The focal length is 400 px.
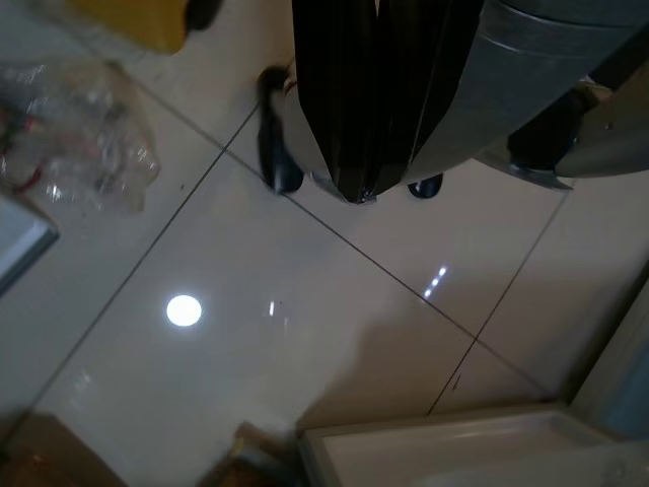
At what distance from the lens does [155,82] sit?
0.559m

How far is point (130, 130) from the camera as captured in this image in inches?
21.22

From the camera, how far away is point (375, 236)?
698mm

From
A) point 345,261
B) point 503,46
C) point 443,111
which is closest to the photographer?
point 443,111

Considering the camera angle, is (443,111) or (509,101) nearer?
(443,111)

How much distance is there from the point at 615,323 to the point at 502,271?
32.7 centimetres

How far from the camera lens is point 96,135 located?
51.3 centimetres

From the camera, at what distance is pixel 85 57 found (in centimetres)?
51.8

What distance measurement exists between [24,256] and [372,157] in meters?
0.581

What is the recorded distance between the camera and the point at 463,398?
0.782m

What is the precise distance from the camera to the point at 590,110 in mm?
333

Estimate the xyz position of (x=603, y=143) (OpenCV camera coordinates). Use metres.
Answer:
(0.224, -0.086, 0.319)

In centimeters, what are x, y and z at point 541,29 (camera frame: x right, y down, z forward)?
(5.7, -5.9, 10.5)

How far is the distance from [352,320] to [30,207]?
488mm

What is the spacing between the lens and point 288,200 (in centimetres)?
64.5

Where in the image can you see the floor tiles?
(204,335)

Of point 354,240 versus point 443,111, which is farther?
point 354,240

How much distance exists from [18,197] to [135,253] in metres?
0.152
